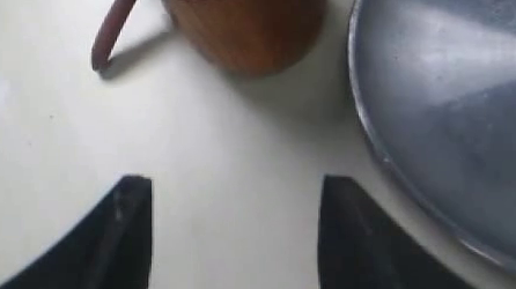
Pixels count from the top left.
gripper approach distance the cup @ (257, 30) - 12 cm
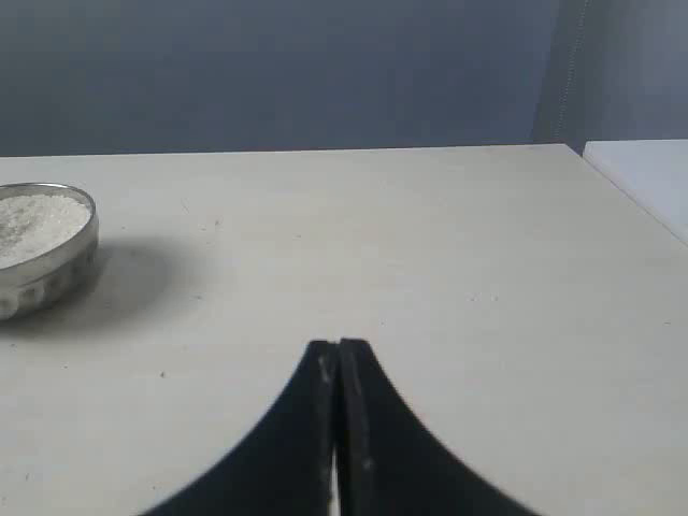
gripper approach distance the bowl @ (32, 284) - 23 cm
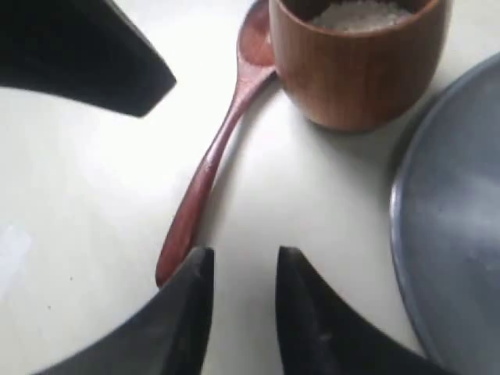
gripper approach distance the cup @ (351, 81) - 5 cm
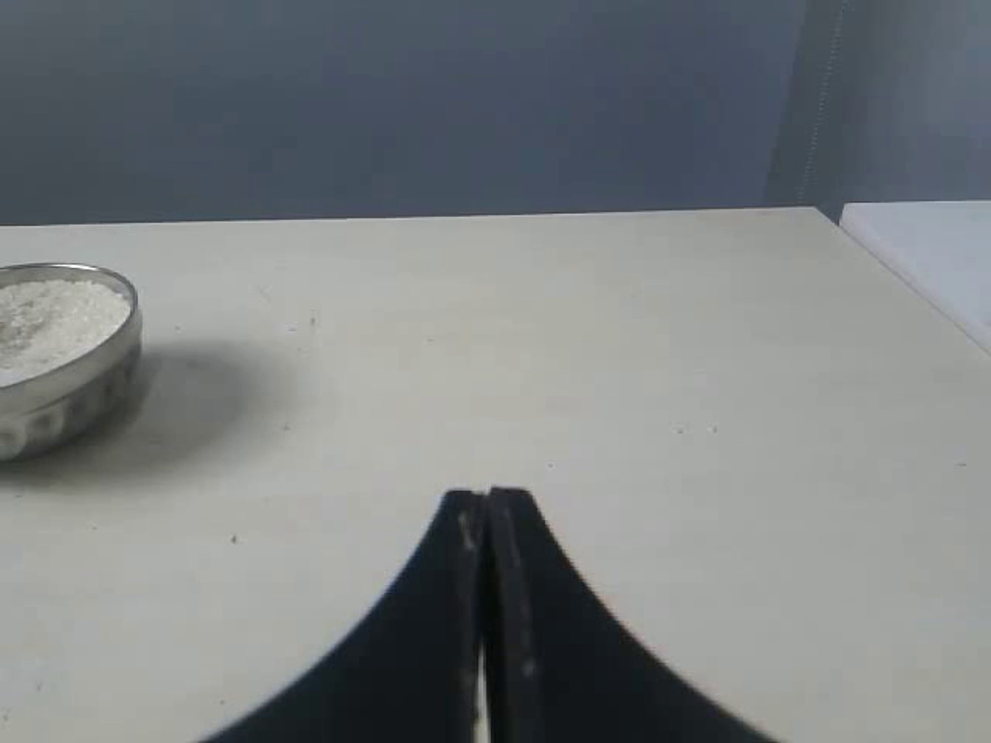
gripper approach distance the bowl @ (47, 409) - 23 cm
